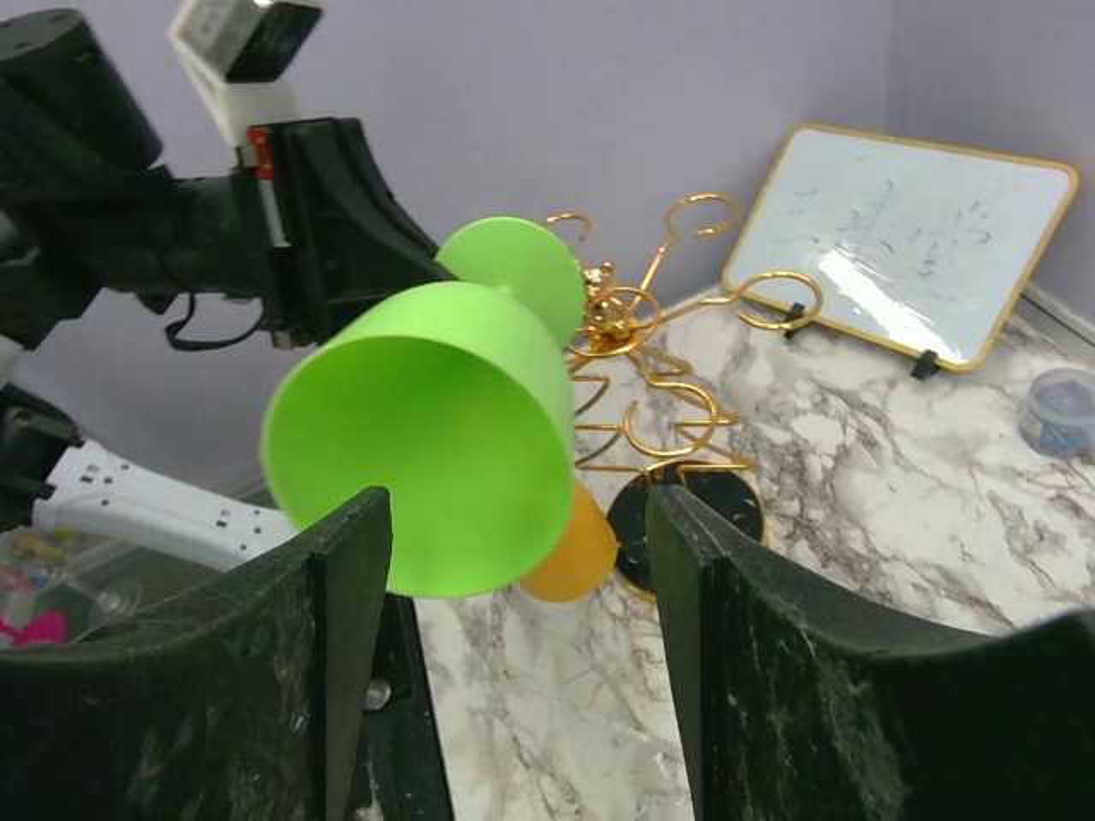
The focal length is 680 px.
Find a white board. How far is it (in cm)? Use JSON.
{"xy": [921, 238], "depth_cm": 68.6}
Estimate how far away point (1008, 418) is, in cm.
62.7
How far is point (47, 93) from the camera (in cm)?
26.6
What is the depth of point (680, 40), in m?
0.687
